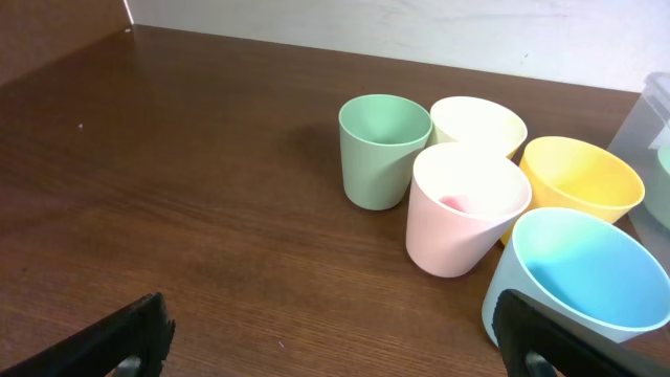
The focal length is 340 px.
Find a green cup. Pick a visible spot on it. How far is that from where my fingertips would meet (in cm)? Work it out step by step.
Where the fingertips would meet: pixel (333, 310), depth: about 9.5 cm
Green cup: pixel (384, 122), depth: about 31.1 cm
Ahead = object depth - fingertip depth = 31.1 - 9.5 = 21.6 cm
Right of the fingertips: about 4.5 cm
Down from the fingertips: about -9.6 cm
Distance = sqrt(ahead^2 + right^2 + down^2) = sqrt(21.6^2 + 4.5^2 + (-9.6)^2) = 24.1 cm
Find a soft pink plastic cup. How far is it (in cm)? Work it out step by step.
Pixel: (471, 193)
Opposite edges: (408, 253), (496, 155)
Apparent span = sqrt((496 - 408)^2 + (253 - 155)^2) = 132 px
Actual span: about 9.8 cm
Distance from the camera = focal length * actual span / apparent span = 340 * 9.8 / 132 = 25.2 cm
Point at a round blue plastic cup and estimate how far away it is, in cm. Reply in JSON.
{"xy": [576, 263], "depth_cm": 22.0}
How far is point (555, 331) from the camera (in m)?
0.071
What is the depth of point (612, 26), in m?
0.476
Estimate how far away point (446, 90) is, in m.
0.497
